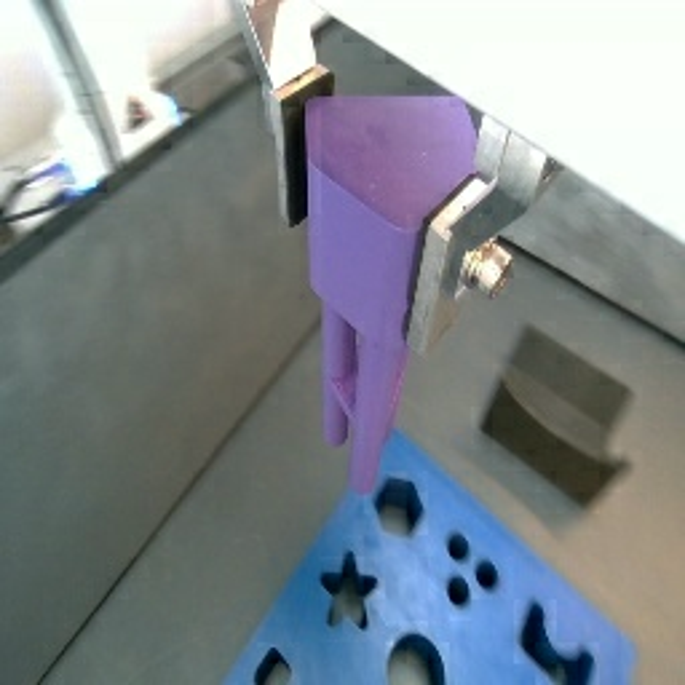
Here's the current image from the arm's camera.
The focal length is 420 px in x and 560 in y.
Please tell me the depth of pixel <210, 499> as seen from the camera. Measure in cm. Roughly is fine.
42 centimetres
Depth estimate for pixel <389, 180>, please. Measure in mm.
135 millimetres
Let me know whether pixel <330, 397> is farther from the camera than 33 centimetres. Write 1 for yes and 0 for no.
0
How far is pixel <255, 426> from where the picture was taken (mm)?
458 millimetres
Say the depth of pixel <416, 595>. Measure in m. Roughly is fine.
0.33 metres
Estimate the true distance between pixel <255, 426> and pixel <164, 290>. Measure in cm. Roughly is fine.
14 centimetres
